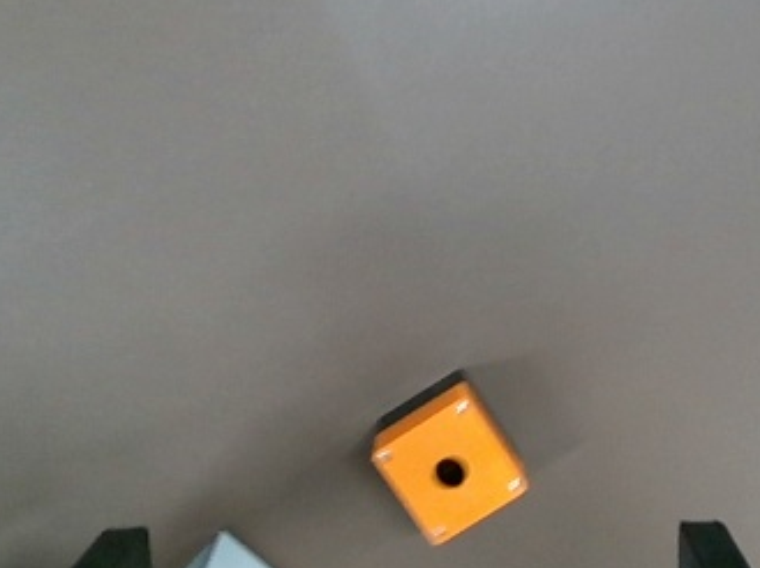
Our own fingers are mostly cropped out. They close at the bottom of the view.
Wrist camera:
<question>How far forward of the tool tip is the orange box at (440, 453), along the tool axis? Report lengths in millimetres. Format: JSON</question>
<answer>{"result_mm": 401}</answer>
